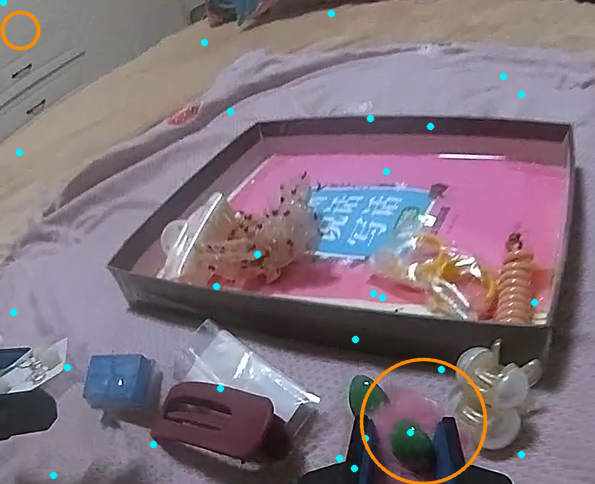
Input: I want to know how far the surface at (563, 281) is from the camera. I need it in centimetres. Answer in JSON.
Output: {"estimate_cm": 25.2}
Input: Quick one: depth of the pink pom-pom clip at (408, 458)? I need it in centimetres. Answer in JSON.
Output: {"estimate_cm": 10.7}
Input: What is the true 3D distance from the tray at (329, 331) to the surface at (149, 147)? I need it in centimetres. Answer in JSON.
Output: {"estimate_cm": 42.4}
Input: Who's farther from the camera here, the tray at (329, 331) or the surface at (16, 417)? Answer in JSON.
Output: {"estimate": "tray at (329, 331)"}
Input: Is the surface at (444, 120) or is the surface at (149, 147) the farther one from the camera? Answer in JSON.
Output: {"estimate": "surface at (149, 147)"}
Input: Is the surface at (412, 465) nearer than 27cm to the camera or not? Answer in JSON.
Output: {"estimate": true}
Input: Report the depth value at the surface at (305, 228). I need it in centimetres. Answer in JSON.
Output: {"estimate_cm": 31.0}
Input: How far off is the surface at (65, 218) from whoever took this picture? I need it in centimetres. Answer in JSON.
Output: {"estimate_cm": 52.0}
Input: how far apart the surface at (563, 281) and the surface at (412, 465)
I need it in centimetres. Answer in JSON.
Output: {"estimate_cm": 19.5}
